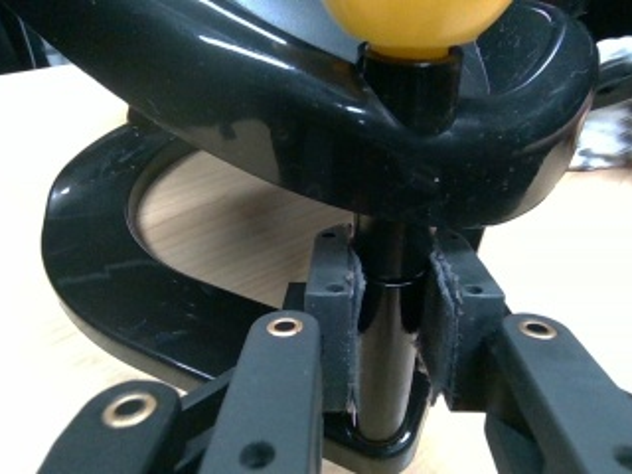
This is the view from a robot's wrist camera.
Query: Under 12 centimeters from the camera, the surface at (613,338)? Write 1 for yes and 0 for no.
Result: 0
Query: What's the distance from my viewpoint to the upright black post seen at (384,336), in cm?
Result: 9.2 centimeters.
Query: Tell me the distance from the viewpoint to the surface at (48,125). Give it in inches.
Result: 13.4 inches.
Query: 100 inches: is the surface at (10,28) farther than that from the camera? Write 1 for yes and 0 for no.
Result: 0
